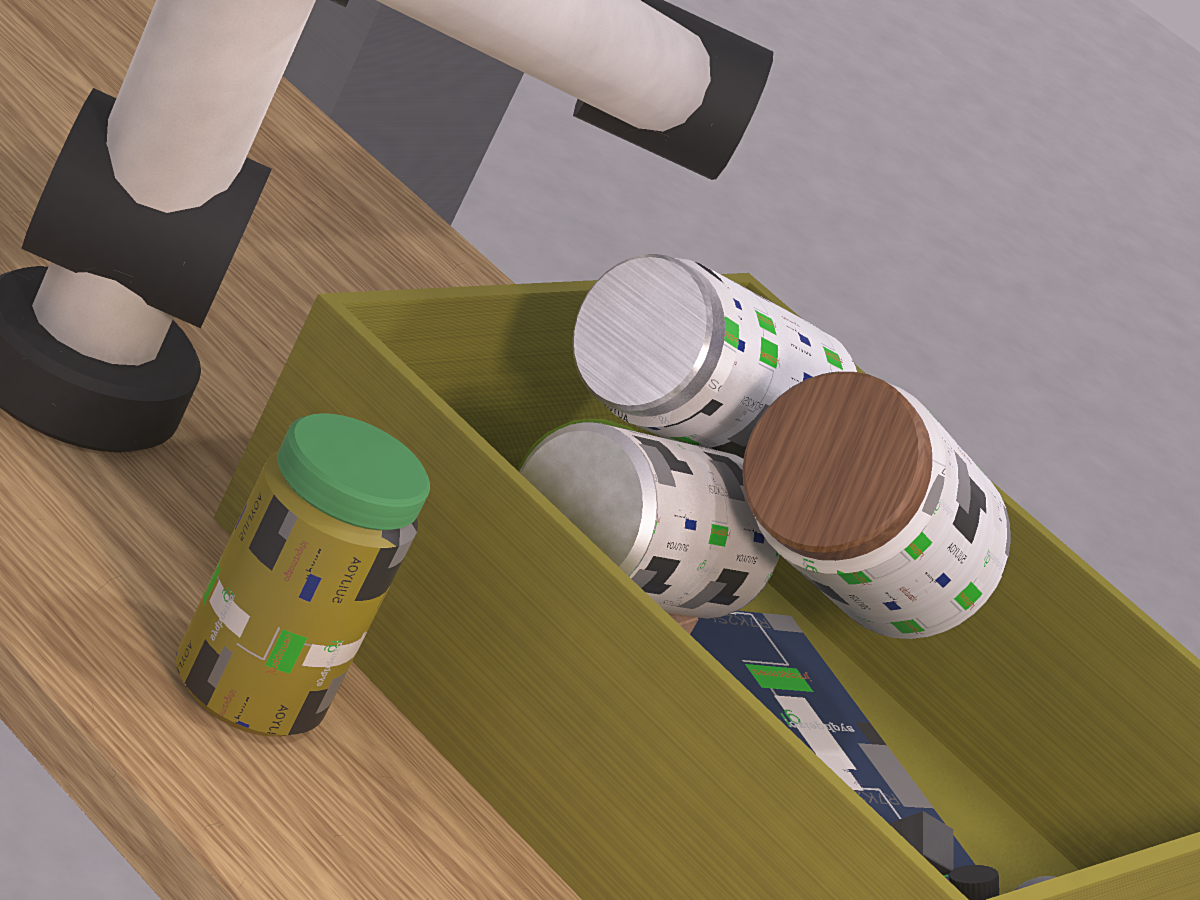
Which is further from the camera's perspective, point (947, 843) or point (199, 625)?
point (947, 843)

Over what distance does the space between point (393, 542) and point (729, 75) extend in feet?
1.844

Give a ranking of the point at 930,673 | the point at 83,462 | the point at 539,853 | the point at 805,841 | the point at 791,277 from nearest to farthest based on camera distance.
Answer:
1. the point at 805,841
2. the point at 539,853
3. the point at 83,462
4. the point at 930,673
5. the point at 791,277

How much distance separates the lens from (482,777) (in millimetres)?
1347

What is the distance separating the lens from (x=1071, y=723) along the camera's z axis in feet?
4.943

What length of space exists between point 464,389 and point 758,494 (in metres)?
0.186

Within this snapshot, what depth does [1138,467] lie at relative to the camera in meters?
4.315

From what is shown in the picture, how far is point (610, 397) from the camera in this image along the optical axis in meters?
1.402

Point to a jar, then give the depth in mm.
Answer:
(693, 351), 1386 mm

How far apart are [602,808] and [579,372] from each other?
0.207 meters

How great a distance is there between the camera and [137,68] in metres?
1.370

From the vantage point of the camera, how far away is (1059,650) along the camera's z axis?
1.508 m

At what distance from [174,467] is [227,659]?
188 millimetres

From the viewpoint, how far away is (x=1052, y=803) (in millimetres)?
1516

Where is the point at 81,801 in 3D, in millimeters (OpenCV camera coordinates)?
(-201, 136, 1270)

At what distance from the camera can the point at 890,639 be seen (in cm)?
156.9

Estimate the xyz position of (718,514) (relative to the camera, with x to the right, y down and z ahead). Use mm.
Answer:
(50, 27, 1384)

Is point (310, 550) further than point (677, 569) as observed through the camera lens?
No

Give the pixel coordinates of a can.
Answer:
[659,514]
